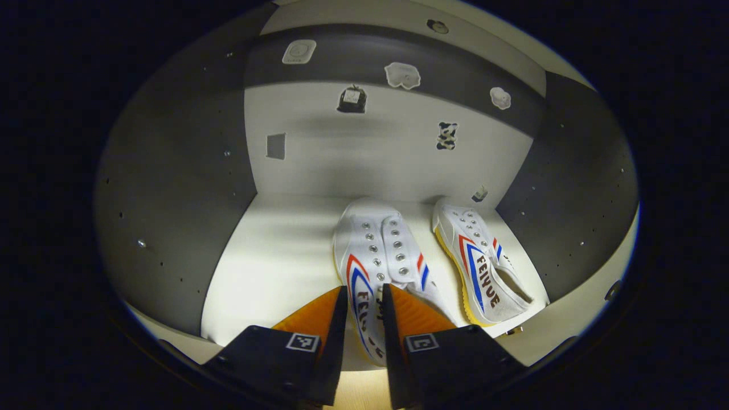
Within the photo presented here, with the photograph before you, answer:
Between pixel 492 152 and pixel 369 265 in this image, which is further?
pixel 492 152

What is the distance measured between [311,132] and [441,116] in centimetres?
18.5

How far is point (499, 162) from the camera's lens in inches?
10.58

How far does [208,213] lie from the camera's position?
0.504 feet

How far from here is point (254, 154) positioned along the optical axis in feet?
0.775

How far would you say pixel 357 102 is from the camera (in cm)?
19.9

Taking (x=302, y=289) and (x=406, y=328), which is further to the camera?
(x=302, y=289)

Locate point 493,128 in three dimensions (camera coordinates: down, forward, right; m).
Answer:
(-0.149, 0.221, 0.216)

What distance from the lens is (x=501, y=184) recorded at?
0.307 metres

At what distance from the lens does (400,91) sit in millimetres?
189

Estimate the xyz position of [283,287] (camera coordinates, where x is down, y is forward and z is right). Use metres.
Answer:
(0.101, 0.171, -0.090)

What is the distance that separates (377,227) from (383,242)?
2.5cm

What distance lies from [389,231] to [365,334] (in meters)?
0.129

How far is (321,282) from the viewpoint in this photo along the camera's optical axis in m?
0.185

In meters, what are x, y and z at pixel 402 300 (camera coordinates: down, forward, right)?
(0.071, 0.106, 0.026)

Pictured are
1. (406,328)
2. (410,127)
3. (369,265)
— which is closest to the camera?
(406,328)

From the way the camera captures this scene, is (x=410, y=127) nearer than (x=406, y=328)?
No

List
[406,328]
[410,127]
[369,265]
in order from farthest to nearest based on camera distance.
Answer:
[410,127], [369,265], [406,328]

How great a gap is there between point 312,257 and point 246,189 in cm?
16.4

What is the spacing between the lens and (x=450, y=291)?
0.612ft

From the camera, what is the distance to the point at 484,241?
0.201 m

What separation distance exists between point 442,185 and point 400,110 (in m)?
0.169

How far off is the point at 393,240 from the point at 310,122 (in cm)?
20.2
